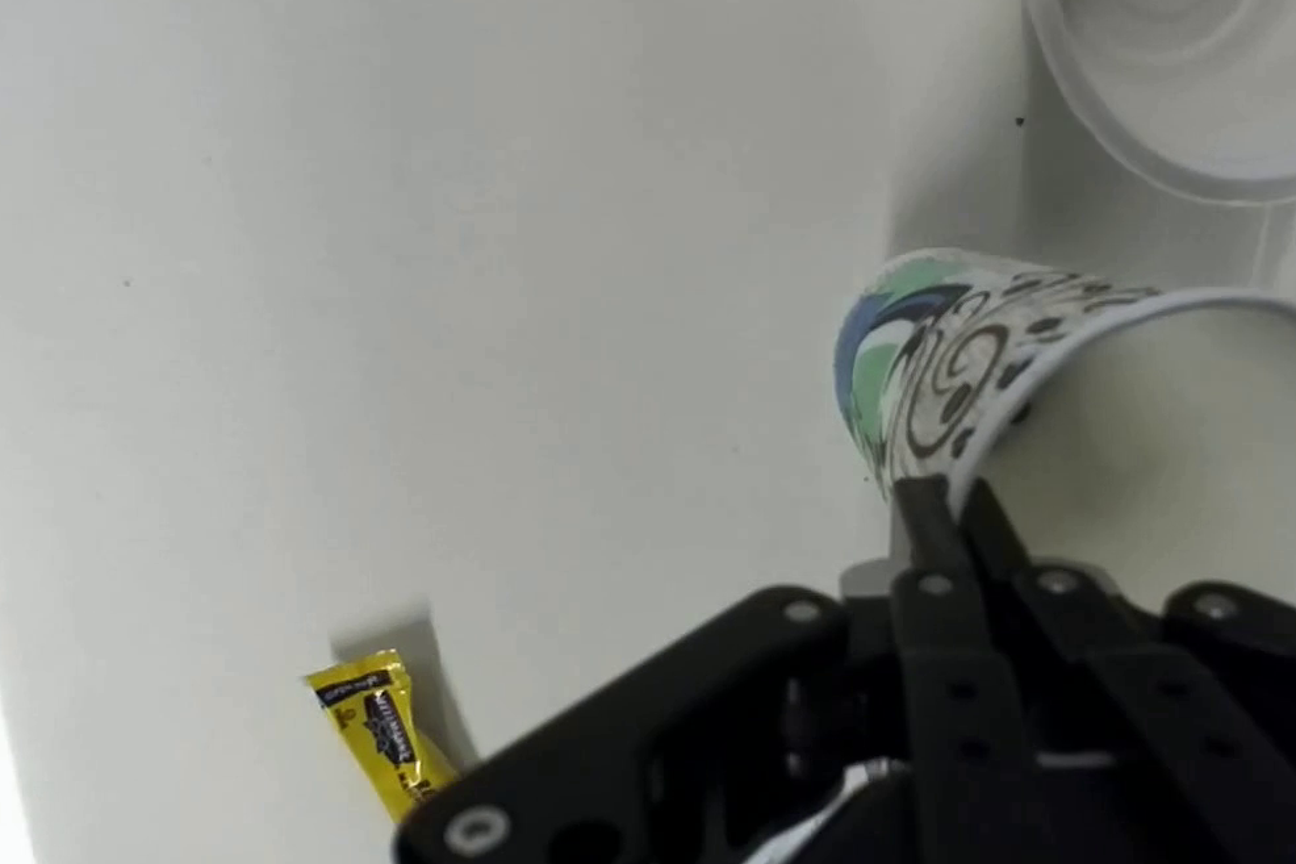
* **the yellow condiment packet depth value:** 0.295 m
